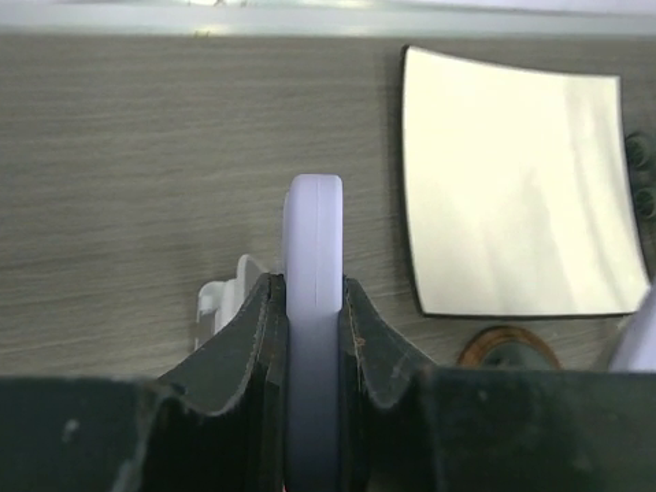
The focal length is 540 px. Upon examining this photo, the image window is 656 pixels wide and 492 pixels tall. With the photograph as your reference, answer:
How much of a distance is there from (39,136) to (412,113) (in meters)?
0.269

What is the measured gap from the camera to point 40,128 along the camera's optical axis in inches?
13.99

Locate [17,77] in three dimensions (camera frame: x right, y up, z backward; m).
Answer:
(-0.213, 0.115, -0.358)

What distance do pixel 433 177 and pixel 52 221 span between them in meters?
0.272

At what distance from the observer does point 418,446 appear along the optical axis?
0.040 meters

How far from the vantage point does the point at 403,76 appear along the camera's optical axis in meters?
0.416

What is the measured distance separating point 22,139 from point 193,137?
0.367ft

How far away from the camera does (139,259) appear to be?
35.7 cm

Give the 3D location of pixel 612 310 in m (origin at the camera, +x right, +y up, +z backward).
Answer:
(0.226, -0.051, -0.429)

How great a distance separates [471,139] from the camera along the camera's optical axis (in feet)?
1.410

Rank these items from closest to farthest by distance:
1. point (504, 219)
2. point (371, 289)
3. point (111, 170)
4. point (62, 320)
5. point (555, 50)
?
point (62, 320) → point (111, 170) → point (371, 289) → point (504, 219) → point (555, 50)

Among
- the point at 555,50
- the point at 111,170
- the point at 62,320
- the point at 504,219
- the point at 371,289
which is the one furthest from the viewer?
the point at 555,50

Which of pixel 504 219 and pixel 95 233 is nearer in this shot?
pixel 95 233

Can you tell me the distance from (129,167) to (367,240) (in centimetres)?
17.8

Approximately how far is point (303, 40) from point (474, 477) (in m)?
0.428

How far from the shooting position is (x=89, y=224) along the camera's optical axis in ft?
1.158

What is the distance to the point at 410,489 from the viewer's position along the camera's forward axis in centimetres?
4.6

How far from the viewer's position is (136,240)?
1.177 feet

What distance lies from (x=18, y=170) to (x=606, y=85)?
474 millimetres

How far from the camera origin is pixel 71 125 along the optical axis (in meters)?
0.361

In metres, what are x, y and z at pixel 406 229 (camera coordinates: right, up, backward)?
(0.058, 0.012, -0.398)

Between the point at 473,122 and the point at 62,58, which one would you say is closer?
the point at 62,58

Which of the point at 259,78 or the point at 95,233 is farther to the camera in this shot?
the point at 259,78
